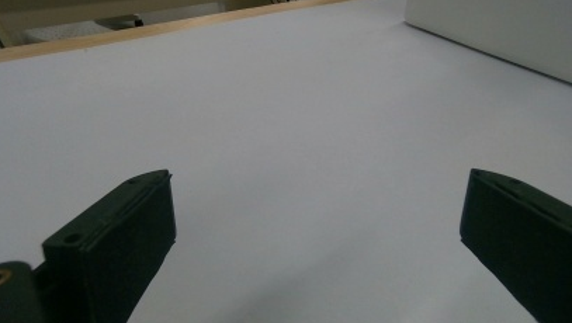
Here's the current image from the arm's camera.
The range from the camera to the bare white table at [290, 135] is 232 mm.
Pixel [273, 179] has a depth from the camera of 197 mm.
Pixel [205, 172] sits 199 mm from the camera.
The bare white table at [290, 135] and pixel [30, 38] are 1373 mm apart.
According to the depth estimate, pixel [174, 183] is 190 mm from the camera.
